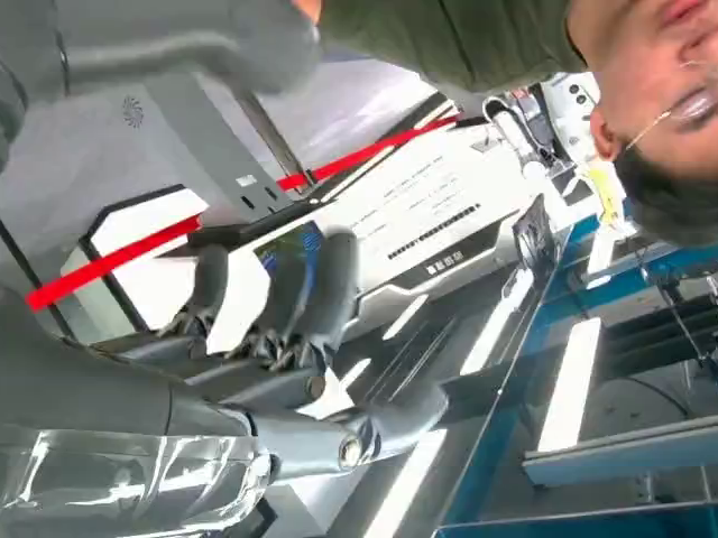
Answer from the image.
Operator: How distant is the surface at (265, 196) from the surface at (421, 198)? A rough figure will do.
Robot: about 5.0 m
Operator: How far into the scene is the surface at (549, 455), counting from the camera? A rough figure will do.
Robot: about 2.3 m
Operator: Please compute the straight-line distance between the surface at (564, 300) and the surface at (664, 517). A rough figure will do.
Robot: about 2.4 m
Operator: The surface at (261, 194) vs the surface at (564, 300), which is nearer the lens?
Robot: the surface at (261, 194)
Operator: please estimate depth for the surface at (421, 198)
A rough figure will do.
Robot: about 6.1 m
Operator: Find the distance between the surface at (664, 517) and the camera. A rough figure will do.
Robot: about 1.9 m
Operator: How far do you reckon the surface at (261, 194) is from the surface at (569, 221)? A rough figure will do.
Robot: about 5.1 m
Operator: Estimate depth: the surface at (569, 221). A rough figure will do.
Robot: about 5.7 m
